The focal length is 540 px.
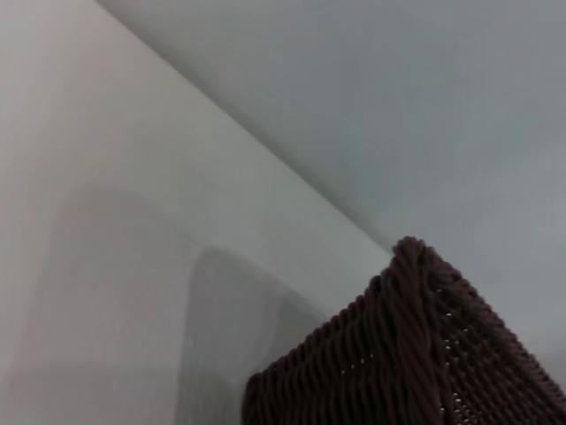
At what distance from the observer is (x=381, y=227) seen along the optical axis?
489 millimetres

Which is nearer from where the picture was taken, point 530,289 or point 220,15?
point 220,15

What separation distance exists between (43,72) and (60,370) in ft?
0.44

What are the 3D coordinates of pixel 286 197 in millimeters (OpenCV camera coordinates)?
(6, -13, 386)

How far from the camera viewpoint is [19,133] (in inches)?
8.80

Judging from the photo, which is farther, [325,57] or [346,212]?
[346,212]

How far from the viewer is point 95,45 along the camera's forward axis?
0.942ft

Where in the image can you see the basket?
(416, 353)

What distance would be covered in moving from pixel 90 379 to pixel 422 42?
0.28m

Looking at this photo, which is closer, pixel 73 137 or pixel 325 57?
pixel 73 137

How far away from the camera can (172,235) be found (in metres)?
0.27

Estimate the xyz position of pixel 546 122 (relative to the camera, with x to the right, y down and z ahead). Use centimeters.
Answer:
(20.0, -6.8, 40.3)

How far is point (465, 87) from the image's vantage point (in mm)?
376

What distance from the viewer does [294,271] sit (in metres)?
0.35

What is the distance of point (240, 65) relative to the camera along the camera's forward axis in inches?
13.99

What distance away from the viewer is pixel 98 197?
24.3 cm

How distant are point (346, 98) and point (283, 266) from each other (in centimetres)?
12.9

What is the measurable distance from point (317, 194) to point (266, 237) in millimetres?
112
